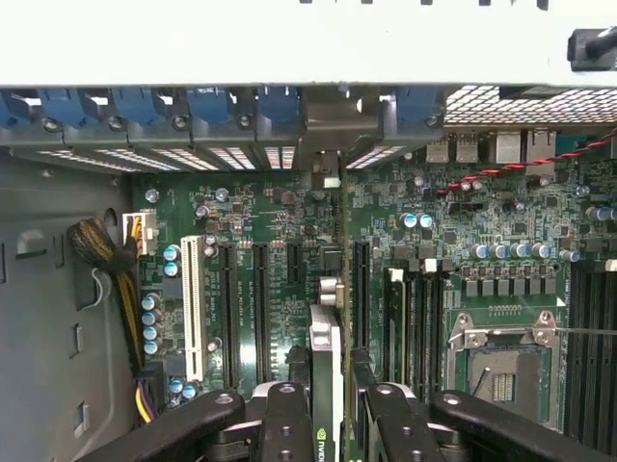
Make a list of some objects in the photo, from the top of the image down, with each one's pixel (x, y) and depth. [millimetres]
1. black yellow cable bundle: [89, 238]; 164 mm
2. green motherboard: [459, 278]; 245 mm
3. black yellow cable bundle: [147, 412]; 206 mm

